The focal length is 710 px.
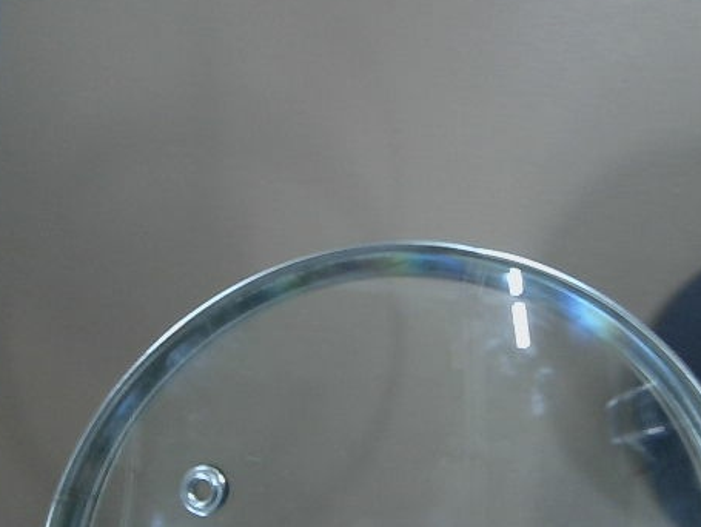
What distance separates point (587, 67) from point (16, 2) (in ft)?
0.846

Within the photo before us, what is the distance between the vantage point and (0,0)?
0.322m

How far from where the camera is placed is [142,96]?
32.1 centimetres

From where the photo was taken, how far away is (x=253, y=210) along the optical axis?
0.319 m

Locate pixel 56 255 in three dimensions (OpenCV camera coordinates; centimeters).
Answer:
(-12.9, -0.4, 31.7)

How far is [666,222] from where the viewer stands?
0.323 metres

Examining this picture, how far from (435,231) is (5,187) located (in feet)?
0.624

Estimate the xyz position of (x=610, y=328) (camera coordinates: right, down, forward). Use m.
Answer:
(0.070, 0.018, 0.190)

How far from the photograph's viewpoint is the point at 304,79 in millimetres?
323

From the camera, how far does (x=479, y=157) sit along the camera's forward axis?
0.323m

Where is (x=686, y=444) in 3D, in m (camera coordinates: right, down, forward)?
(0.091, 0.049, 0.190)

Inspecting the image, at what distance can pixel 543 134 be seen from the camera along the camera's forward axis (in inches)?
12.76

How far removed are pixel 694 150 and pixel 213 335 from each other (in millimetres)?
246

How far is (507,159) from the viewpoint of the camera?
1.061 feet

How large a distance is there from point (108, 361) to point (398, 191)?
14.8cm

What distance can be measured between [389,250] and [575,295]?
52 millimetres

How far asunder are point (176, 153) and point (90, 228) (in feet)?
0.165

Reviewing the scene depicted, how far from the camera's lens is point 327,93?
32.3 cm
